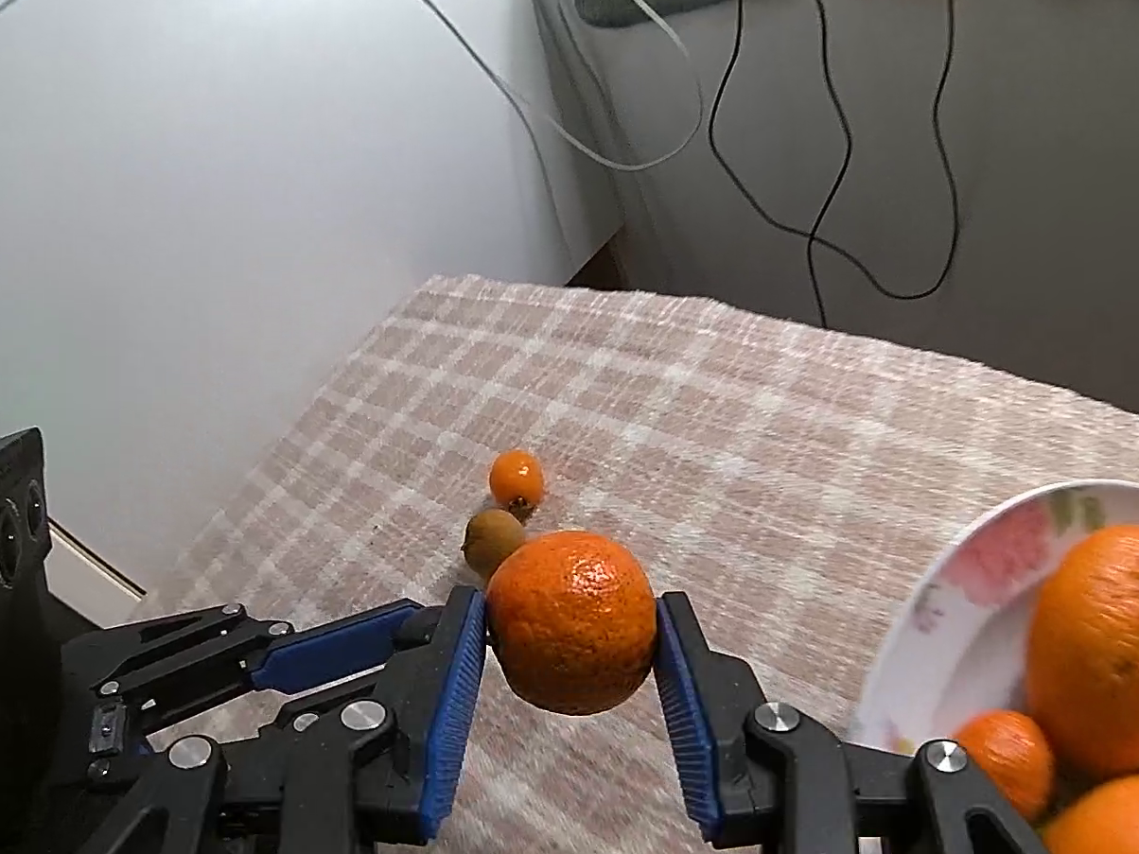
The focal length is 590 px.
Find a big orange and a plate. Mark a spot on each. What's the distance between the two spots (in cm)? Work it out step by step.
Big orange: pixel (570, 601), depth ≈ 10.5 cm
Plate: pixel (949, 661), depth ≈ 13.5 cm
Gap across the image ≈ 11.6 cm
Depth gap = 13.5 − 10.5 = 3.0 cm
Total distance = √(gap across the image² + depth gap²) = √(11.6² + 3.0²) = 12.0 cm
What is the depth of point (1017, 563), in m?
0.139
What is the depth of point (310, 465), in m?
0.345
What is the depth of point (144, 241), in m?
0.294
